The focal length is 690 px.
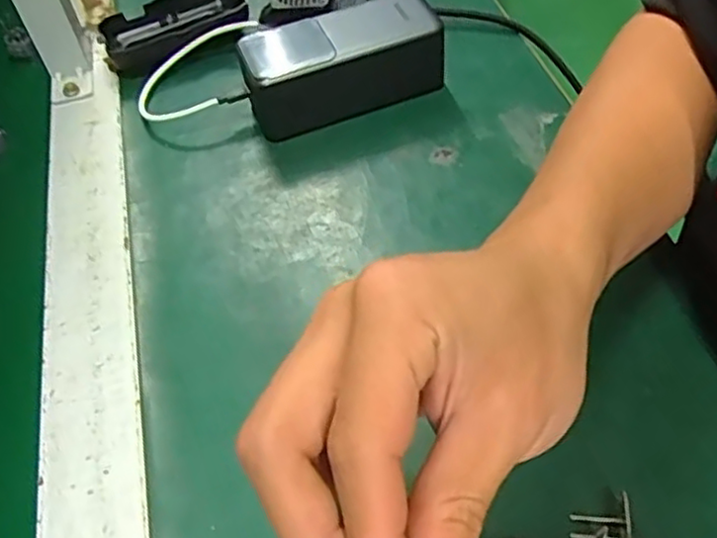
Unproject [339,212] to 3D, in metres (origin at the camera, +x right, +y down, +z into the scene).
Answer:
(-0.011, -0.034, 0.413)

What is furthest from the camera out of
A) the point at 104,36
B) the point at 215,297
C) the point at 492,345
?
the point at 104,36

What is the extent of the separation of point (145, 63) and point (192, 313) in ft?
0.718

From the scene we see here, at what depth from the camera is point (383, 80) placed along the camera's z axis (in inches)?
17.64

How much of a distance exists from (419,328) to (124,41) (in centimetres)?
42.4

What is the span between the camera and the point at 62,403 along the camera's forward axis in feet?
1.143

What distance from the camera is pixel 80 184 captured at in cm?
44.0

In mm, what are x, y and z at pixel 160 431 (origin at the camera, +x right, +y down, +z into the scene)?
(-97, 80, 341)

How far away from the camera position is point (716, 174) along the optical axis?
0.298 meters

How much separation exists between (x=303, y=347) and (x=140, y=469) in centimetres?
17.6

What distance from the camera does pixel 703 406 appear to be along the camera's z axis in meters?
0.327

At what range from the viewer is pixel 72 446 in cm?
33.5

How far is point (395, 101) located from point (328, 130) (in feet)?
0.164

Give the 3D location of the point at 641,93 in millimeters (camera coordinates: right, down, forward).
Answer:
(126, -78, 304)

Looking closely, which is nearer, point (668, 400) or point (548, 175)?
point (548, 175)

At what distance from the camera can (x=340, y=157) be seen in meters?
0.448

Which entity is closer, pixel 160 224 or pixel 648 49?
pixel 648 49

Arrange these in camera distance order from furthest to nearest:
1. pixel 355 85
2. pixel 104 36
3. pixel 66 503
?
pixel 104 36 > pixel 355 85 > pixel 66 503

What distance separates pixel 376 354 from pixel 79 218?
307mm

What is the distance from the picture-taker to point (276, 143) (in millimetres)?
453

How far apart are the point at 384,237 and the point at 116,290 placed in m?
0.154

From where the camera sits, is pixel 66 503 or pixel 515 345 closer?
pixel 515 345

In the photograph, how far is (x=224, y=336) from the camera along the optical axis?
0.371m
